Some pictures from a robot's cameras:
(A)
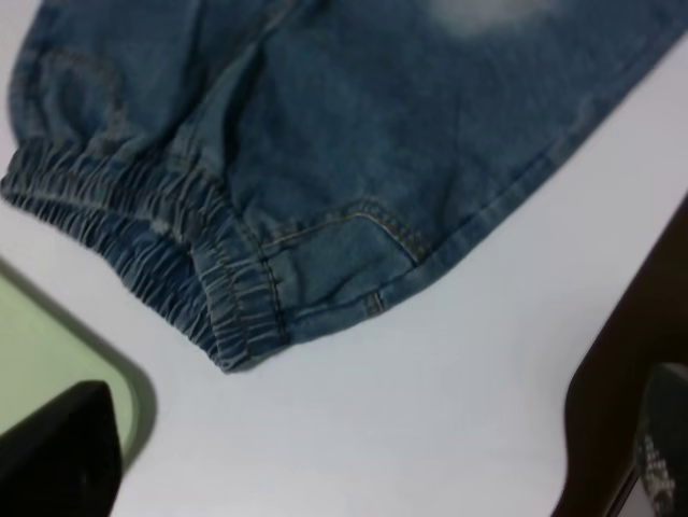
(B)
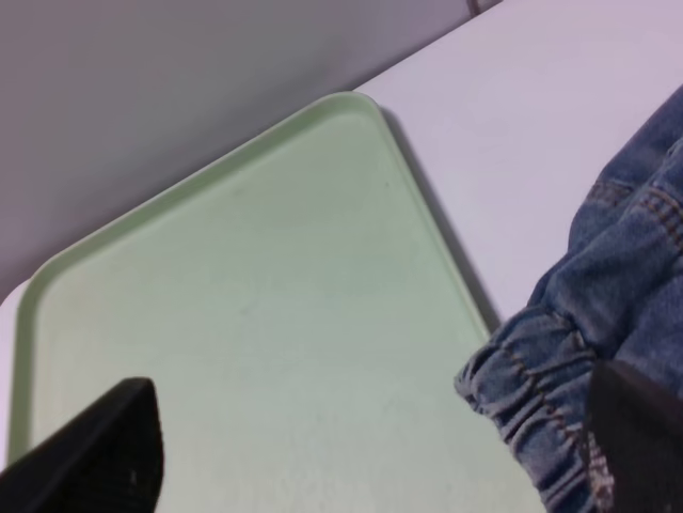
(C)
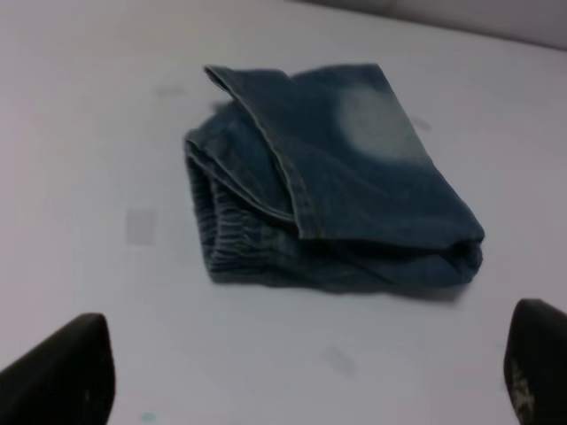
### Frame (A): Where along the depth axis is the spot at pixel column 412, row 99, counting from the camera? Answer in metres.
0.38 meters

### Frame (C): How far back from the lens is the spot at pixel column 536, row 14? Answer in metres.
0.61 meters

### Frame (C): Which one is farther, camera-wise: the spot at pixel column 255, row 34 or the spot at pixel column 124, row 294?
the spot at pixel column 255, row 34

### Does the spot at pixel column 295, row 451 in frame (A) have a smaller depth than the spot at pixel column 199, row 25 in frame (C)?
yes

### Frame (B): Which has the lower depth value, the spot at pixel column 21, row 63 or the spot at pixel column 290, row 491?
the spot at pixel column 290, row 491

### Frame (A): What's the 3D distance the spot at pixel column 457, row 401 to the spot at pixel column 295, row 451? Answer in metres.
0.09 meters

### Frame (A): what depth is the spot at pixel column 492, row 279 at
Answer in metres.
0.36 meters

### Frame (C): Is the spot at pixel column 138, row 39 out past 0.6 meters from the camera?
no

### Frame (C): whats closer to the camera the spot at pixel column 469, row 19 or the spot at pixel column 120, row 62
the spot at pixel column 120, row 62

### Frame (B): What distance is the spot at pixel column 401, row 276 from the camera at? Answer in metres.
0.35 meters

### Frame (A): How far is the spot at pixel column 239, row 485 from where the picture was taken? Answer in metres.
0.34 meters

